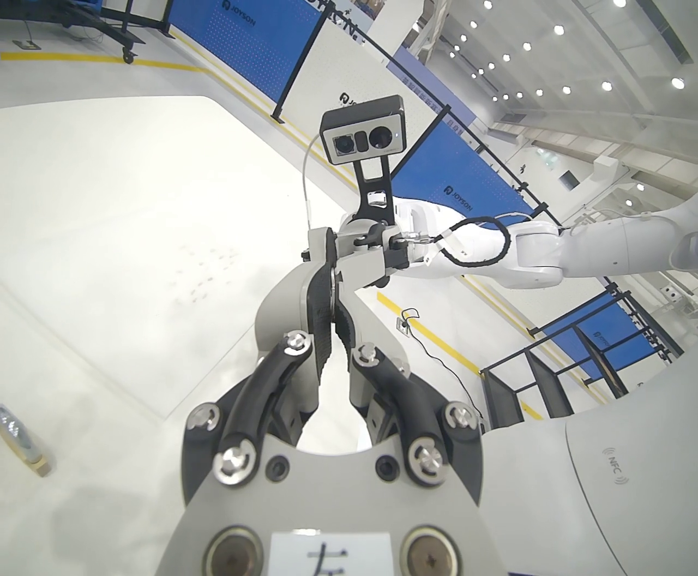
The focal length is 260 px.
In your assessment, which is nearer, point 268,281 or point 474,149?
point 268,281

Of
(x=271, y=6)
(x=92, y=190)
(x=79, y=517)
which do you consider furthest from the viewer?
(x=271, y=6)

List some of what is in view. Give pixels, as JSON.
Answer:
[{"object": "key", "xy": [334, 283]}]

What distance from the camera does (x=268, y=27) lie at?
243.7 cm

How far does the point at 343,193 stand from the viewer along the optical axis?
2863 mm

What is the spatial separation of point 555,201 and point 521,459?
6669 mm

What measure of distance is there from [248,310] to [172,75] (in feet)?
9.63

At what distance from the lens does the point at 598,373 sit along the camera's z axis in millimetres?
4287

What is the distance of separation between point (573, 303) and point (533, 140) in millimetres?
4270

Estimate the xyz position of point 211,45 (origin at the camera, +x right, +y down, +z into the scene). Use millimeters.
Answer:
(-1377, -2624, 2618)

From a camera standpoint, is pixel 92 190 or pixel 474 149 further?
pixel 474 149

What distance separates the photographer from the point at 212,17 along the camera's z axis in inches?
97.00

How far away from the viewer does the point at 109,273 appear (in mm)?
248

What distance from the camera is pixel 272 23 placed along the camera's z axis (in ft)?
7.90

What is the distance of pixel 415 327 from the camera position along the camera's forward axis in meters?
2.08

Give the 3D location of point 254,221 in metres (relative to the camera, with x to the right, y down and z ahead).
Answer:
(-0.144, -0.114, 0.439)

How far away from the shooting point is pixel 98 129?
340mm

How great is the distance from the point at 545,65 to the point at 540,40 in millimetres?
616
